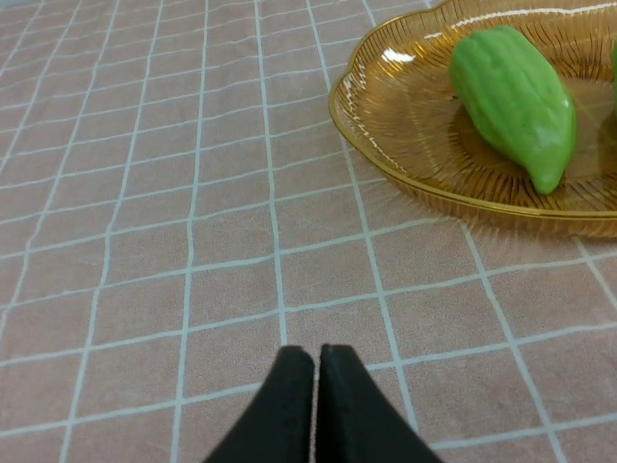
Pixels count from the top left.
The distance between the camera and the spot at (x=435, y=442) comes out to 9.2 in.
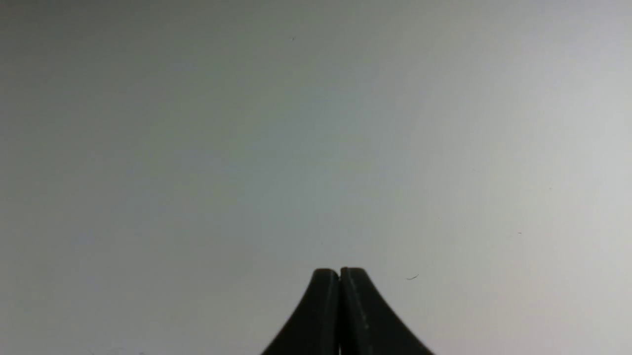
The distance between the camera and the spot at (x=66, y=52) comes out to 15.0 in.
